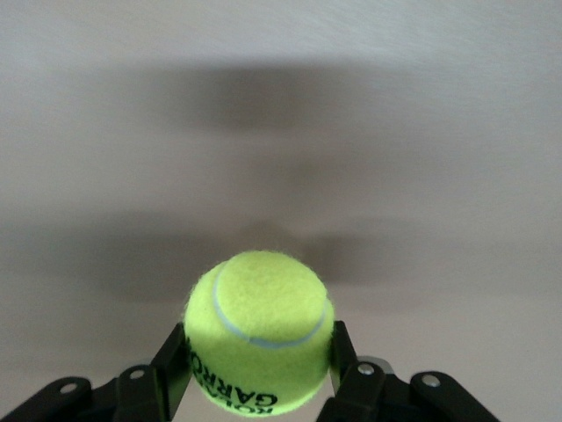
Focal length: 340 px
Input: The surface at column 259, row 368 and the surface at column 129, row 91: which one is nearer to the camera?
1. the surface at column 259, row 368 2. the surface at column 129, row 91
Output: 1.
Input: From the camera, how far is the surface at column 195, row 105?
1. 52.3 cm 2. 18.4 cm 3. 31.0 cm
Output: 2.
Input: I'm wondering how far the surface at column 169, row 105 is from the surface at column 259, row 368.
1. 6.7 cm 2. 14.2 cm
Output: 2.
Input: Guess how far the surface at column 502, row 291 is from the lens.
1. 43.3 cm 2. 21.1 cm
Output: 2.
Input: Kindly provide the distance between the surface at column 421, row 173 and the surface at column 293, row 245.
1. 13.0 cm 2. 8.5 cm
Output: 2.
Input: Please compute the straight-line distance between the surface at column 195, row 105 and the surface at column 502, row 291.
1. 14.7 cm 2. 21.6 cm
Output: 2.
